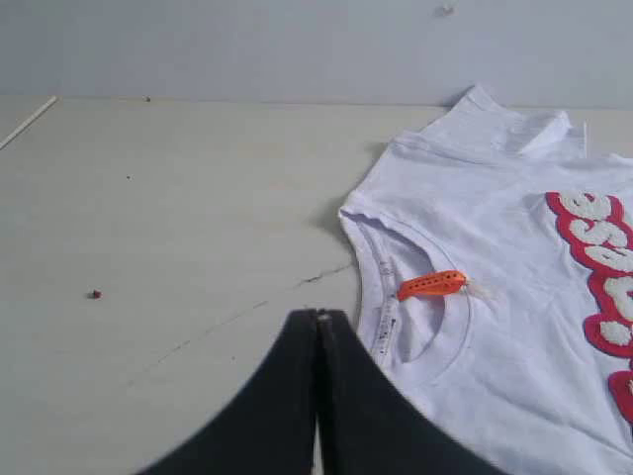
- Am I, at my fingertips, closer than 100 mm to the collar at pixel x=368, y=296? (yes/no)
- No.
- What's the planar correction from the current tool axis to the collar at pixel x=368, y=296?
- Right: 39 mm and down: 113 mm.
